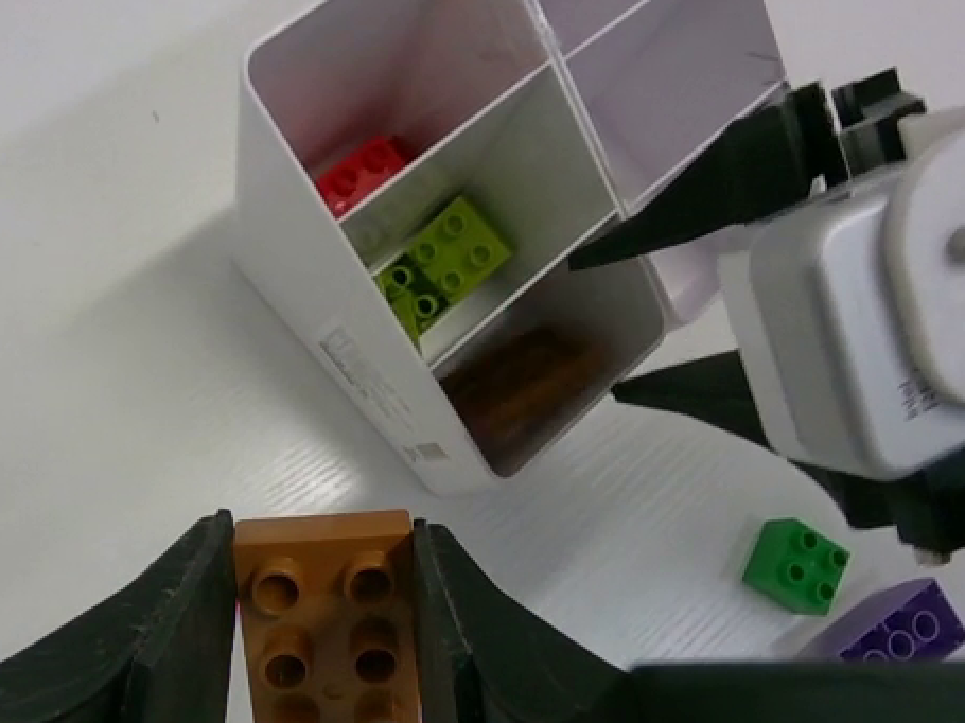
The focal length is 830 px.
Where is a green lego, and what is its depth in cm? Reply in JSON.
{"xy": [794, 565], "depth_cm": 35.4}
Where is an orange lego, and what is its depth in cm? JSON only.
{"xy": [323, 584], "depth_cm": 14.3}
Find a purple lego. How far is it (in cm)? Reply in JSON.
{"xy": [908, 622], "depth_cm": 36.0}
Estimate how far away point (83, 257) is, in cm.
33.9
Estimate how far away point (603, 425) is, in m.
0.371
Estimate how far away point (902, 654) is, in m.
0.358
